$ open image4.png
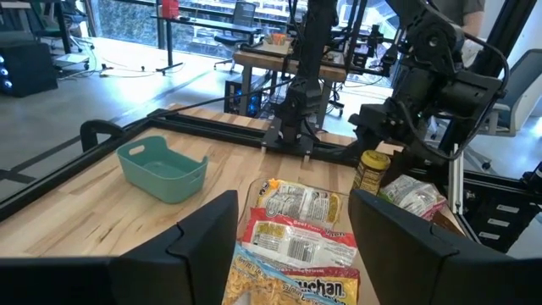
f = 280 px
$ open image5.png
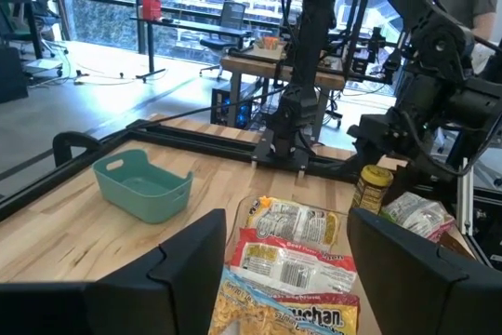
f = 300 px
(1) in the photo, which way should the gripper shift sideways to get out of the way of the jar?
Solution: left
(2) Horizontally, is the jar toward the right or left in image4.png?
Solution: right
